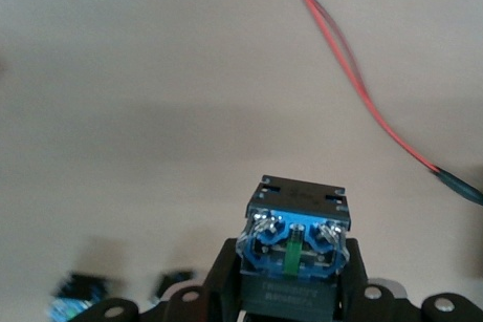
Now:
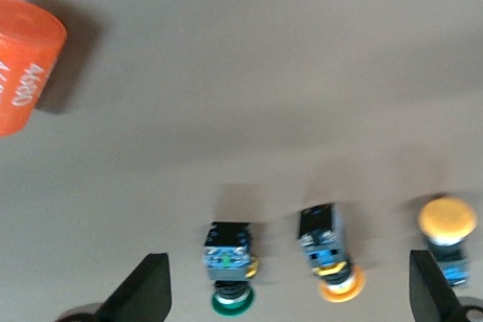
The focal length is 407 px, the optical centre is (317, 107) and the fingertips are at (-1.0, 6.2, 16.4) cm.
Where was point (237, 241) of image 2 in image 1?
[88, 295]
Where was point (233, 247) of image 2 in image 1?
[81, 301]
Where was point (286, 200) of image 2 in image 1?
[149, 261]
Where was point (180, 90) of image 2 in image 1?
[60, 140]
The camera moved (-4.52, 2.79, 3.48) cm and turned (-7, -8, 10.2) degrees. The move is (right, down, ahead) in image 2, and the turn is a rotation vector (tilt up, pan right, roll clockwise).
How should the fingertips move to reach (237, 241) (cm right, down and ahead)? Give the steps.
Same point in image 1: (88, 295)
Lens distortion: small
With the camera's turn undone = (88, 295) rotated by (7, 8, -10.2) degrees = (195, 257)
Parallax in x = 195 − 237 = -42 px
Pixels from centre = 195 − 317 = -122 px
Depth = (focal length × move right − pixels from centre × move ahead) ÷ parallax = (407 × (-4.52) − (-122) × 3.48) ÷ (-42) = (-1839.64 − (-424.56)) ÷ (-42) = -1415.08 ÷ (-42) = 33.7 cm
Right of the camera = (x − centre x) × depth ÷ focal length = (237 − 317) × 33.7 ÷ 407 = -6.6 cm
Down from the camera = (y − centre y) × depth ÷ focal length = (241 − 107) × 33.7 ÷ 407 = 11.1 cm
From the fingertips = (right, down, depth) − fingertips = (-6.6, 11.1, 33.7) − (-1.0, 6.2, 16.4) = (-5.6, 4.9, 17.3) cm
Between the fingers? no
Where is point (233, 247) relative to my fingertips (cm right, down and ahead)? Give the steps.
Same point in image 1: (81, 301)
Lens distortion: small
With the camera's turn undone = (81, 301) rotated by (7, 8, -10.2) degrees = (190, 263)
Parallax in x = 190 − 233 = -43 px
Pixels from centre = 190 − 317 = -127 px
Depth = (focal length × move right − pixels from centre × move ahead) ÷ parallax = (407 × (-4.52) − (-127) × 3.48) ÷ (-43) = (-1839.64 − (-441.96)) ÷ (-43) = -1397.68 ÷ (-43) = 32.5 cm
Right of the camera = (x − centre x) × depth ÷ focal length = (233 − 317) × 32.5 ÷ 407 = -6.7 cm
Down from the camera = (y − centre y) × depth ÷ focal length = (247 − 107) × 32.5 ÷ 407 = 11.2 cm
From the fingertips = (right, down, depth) − fingertips = (-6.7, 11.2, 32.5) − (-1.0, 6.2, 16.4) = (-5.7, 5.0, 16.1) cm
Between the fingers? no
